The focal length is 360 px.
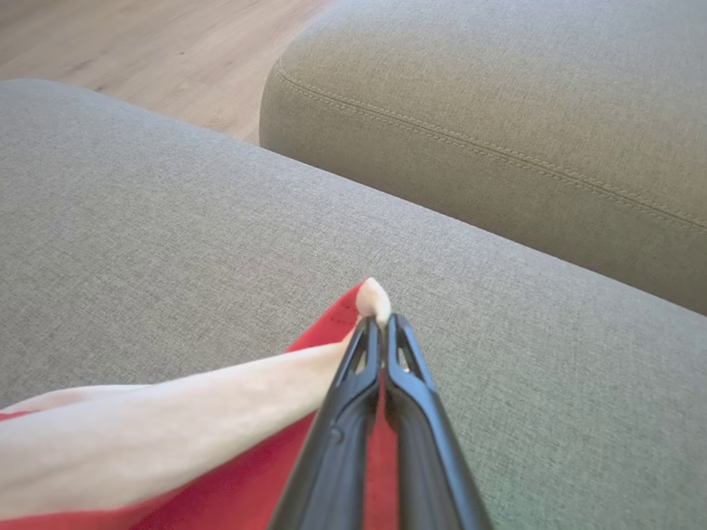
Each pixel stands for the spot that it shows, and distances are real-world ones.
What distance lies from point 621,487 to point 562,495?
0.093 feet

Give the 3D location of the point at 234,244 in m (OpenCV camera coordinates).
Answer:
(-0.075, -0.013, 0.237)

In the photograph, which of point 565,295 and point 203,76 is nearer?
point 565,295

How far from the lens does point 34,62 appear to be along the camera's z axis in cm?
114.4

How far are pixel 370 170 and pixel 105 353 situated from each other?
0.29m

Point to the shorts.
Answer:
(125, 435)

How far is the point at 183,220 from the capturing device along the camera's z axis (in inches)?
9.82

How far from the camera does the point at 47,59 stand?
114.9cm

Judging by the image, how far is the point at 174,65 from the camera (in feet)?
3.61

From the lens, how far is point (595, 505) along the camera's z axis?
0.15 m

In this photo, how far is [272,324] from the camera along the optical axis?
0.20m

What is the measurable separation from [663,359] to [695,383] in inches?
0.74

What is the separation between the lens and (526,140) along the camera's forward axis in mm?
316

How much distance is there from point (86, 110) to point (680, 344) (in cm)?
47.1

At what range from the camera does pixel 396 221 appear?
24.2 centimetres

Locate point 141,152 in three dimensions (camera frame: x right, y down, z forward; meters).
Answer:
(-0.165, -0.088, 0.291)

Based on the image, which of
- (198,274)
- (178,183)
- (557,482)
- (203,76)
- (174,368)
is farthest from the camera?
(203,76)

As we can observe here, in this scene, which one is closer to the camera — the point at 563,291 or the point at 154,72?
the point at 563,291
